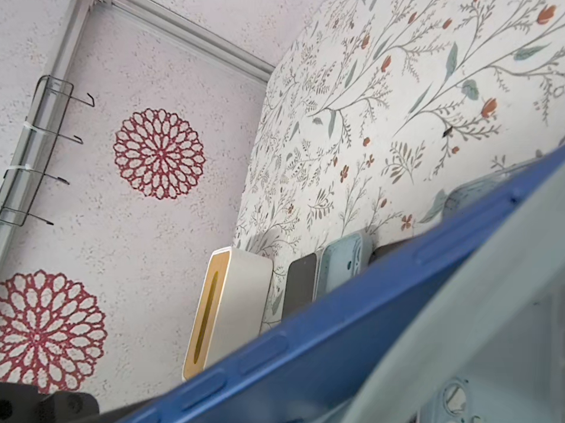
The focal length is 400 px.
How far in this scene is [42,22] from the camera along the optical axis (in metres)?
0.774

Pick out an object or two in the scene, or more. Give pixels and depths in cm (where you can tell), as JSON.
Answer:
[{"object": "phone", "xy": [320, 338]}, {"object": "empty pale blue case", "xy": [492, 417], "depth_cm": 18.0}]

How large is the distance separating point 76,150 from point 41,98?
0.093 metres

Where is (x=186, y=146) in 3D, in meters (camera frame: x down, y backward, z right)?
(-0.121, -0.847, -0.196)

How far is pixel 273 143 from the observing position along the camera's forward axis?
69.6 centimetres

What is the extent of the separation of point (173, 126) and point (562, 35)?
0.729m

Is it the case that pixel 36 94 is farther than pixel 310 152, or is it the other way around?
pixel 36 94

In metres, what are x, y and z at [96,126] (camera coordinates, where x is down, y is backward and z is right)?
(-0.145, -0.782, -0.347)

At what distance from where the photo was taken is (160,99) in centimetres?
84.3

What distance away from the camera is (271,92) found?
809 millimetres

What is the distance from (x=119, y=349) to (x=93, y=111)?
1.371ft

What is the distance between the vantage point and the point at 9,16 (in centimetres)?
75.5

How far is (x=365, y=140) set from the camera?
1.298ft

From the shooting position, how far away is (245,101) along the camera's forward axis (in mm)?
919

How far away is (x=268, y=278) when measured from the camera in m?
0.519

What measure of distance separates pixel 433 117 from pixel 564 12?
0.322ft

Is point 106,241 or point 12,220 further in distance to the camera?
point 106,241

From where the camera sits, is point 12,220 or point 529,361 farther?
point 12,220
